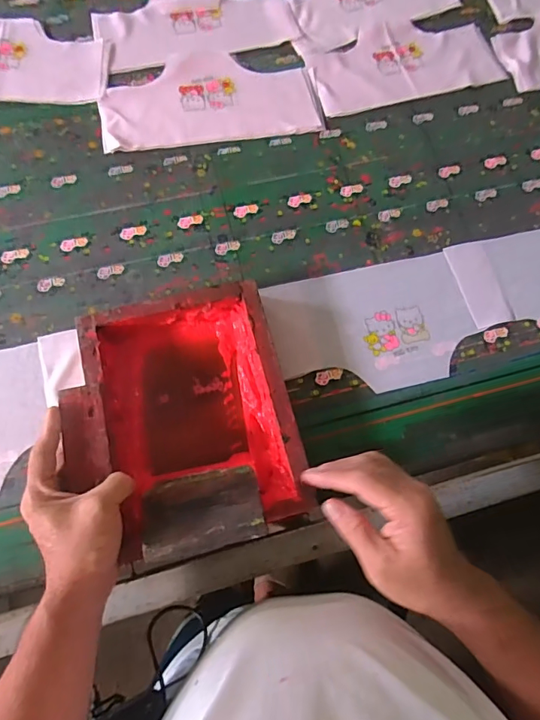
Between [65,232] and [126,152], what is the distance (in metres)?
0.146

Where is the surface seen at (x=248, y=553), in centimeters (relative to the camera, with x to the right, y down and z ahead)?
(-2.3, 20.9, 49.1)

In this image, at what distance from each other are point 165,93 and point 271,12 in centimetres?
24.3

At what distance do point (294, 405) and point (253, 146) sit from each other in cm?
38.8

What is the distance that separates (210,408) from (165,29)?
0.622 meters

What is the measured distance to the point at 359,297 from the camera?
582 millimetres

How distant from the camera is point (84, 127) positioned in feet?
2.149

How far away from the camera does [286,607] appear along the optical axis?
41.3 centimetres

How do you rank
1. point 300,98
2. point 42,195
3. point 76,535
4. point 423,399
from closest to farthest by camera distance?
point 76,535 < point 423,399 < point 42,195 < point 300,98

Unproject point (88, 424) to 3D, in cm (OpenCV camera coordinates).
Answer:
(-18.1, 6.4, 45.5)

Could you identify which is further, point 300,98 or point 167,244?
point 300,98

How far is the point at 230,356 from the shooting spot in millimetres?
549

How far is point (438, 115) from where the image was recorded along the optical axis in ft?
2.307

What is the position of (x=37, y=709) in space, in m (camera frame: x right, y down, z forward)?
(-0.171, 0.257, 0.334)

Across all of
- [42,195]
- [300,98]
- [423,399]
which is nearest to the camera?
[423,399]

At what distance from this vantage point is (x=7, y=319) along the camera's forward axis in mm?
554

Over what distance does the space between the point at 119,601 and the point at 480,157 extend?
752mm

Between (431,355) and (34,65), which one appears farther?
(34,65)

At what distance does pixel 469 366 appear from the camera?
57.0cm

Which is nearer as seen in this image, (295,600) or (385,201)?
(295,600)

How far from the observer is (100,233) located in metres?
0.599

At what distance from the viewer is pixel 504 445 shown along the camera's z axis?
22.44 inches

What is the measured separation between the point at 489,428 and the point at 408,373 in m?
0.122
